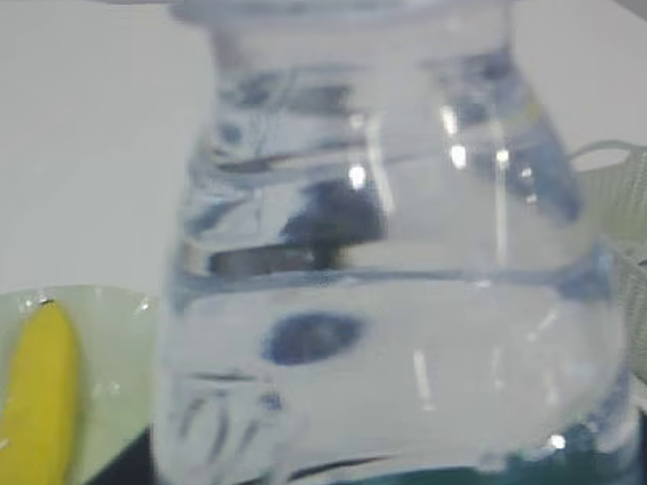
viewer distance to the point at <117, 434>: 496 mm
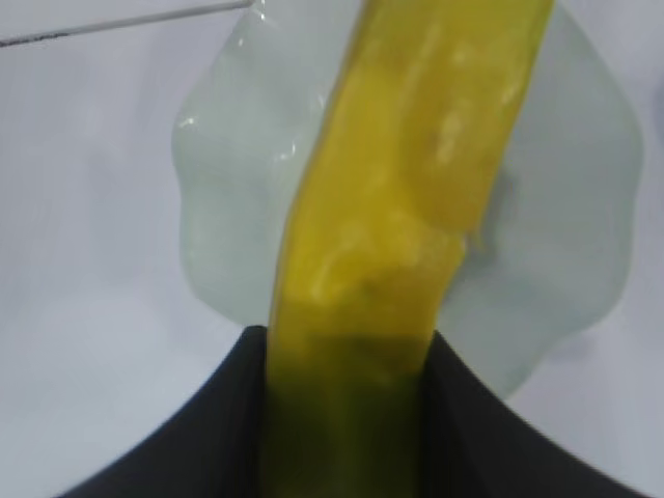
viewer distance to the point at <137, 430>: 276 mm
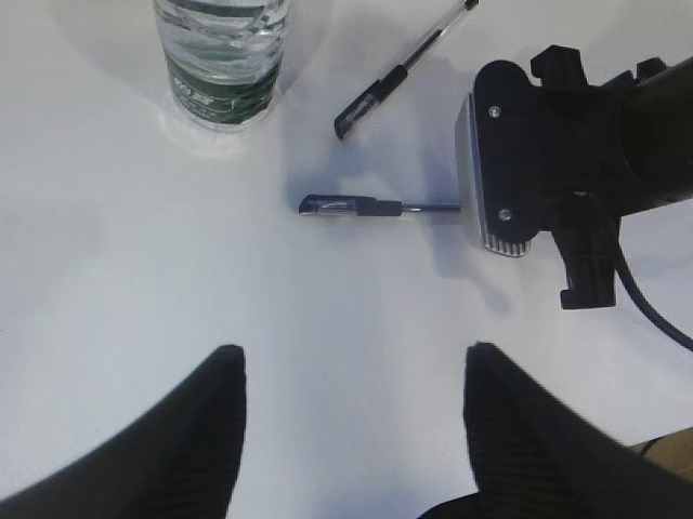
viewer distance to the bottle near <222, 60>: 242 mm
